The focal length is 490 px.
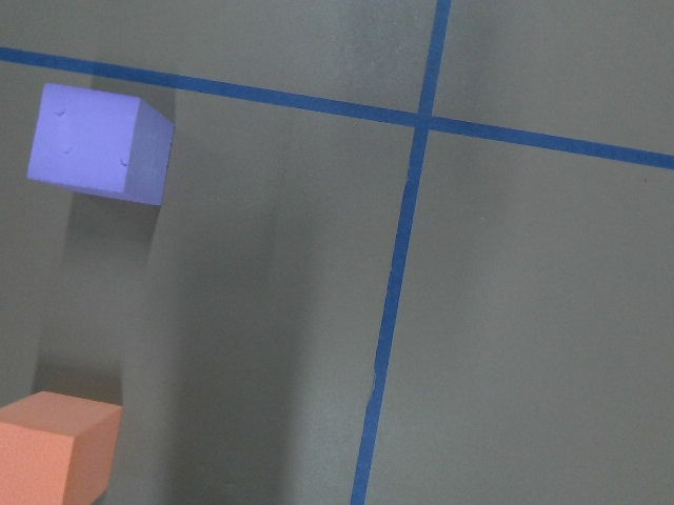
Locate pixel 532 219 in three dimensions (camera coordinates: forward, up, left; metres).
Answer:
(0.354, 0.023, -0.142)

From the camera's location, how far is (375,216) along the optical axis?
35.5 cm

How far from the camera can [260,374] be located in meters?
0.353

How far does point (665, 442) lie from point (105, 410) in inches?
15.71

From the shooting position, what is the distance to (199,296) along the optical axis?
35.5 cm

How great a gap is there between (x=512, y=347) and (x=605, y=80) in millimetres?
208

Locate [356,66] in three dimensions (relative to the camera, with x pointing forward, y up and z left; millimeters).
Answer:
(358, 136, -14)

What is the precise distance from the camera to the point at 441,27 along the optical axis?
14.09 inches

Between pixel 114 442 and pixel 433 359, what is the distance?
0.776 ft

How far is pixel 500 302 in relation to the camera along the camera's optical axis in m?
0.353

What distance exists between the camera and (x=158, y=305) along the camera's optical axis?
355mm

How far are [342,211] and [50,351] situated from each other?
0.237 m

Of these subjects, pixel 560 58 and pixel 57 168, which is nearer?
pixel 57 168

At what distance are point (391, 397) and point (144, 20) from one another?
0.332 metres

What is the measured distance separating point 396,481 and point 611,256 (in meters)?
0.226

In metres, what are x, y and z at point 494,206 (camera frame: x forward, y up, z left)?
(0.354, 0.032, -0.115)

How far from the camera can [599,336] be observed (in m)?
0.352

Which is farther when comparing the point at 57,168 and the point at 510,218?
the point at 510,218

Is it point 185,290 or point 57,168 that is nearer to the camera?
point 57,168

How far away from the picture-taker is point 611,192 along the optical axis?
35.4 centimetres

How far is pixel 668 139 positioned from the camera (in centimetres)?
35.4
